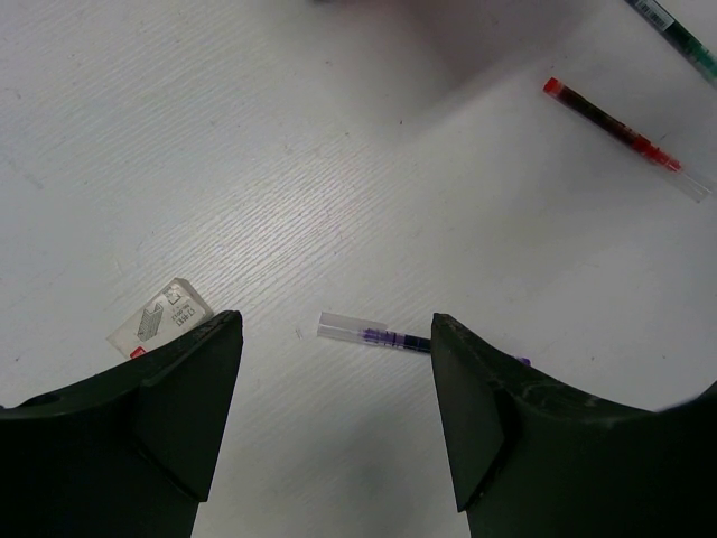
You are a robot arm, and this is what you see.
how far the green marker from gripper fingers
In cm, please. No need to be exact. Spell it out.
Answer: Thirty-seven centimetres
